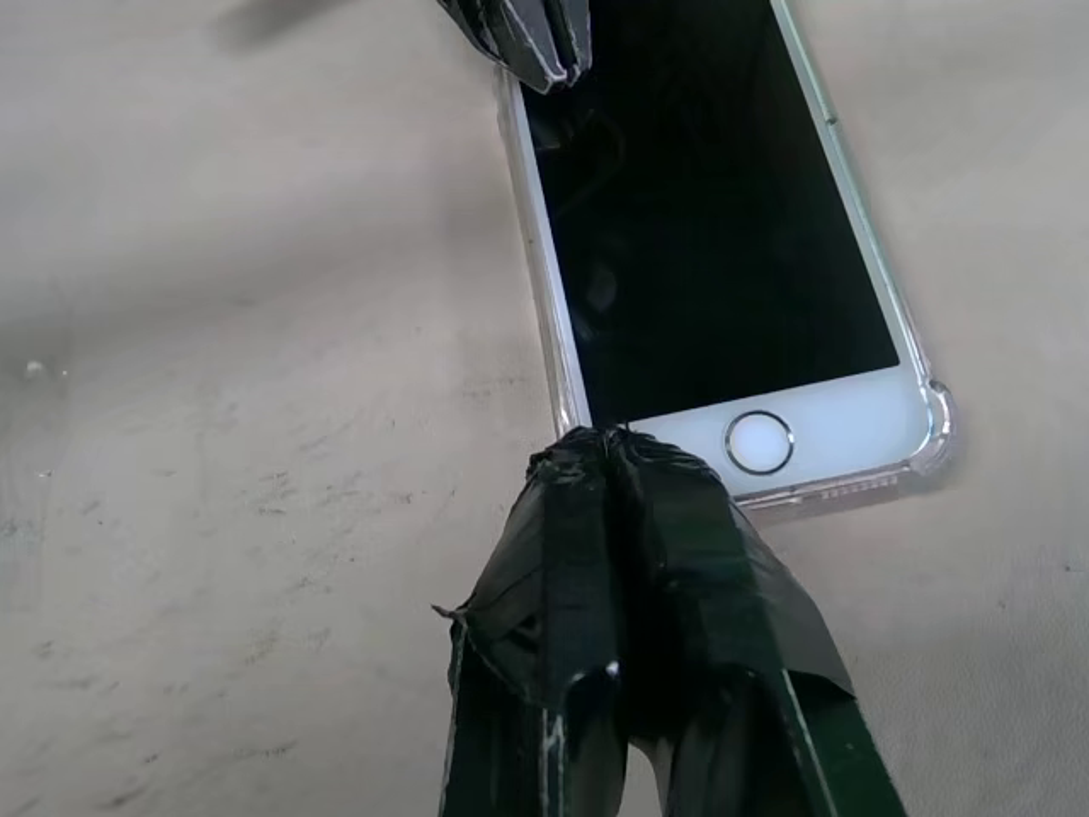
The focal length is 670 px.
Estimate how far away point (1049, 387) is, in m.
0.106
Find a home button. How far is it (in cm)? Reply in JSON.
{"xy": [759, 443], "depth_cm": 10.5}
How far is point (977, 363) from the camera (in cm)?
10.8
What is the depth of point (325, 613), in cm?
11.3
